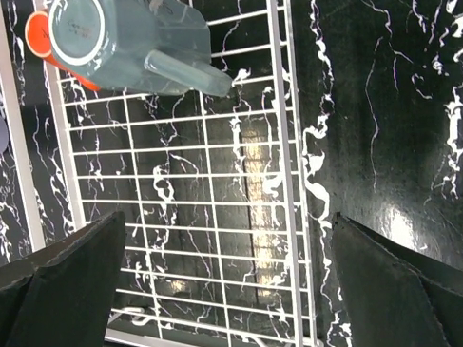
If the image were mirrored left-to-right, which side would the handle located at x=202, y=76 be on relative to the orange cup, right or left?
Left.
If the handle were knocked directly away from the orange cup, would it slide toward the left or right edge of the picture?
Right.
